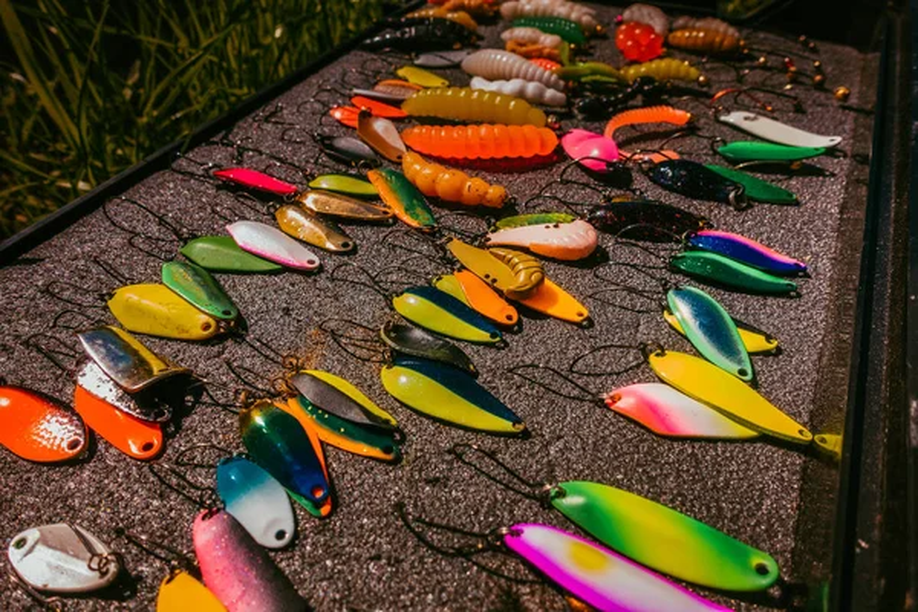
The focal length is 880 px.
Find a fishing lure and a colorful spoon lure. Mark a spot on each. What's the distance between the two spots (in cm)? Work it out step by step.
Fishing lure: pixel (651, 520), depth ~ 13.5 cm
Colorful spoon lure: pixel (725, 395), depth ~ 15.4 cm
Gap in the image plane ~ 2.4 cm
Depth gap = 15.4 - 13.5 = 1.9 cm
Total distance = sqrt(gap in the image plane**2 + depth gap**2) = sqrt(2.4**2 + 1.9**2) = 3.1 cm
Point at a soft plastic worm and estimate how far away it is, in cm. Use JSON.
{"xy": [481, 141], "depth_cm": 21.2}
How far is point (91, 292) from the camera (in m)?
0.173
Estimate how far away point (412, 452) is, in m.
0.147
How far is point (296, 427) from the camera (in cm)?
14.8
